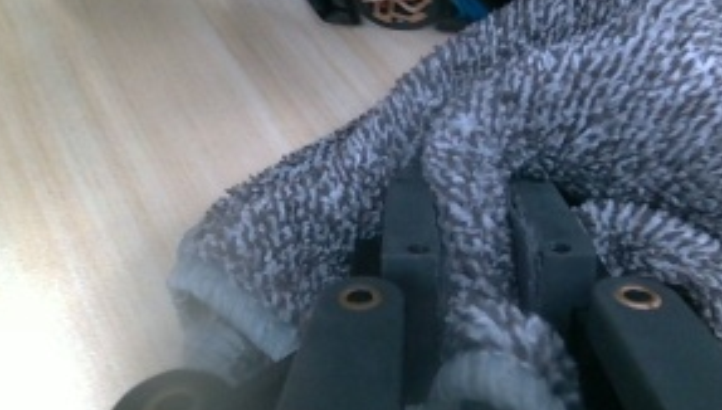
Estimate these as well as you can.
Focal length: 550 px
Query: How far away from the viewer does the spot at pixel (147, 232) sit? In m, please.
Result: 0.132 meters
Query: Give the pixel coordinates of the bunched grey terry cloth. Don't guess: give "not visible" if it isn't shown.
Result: (690, 114)
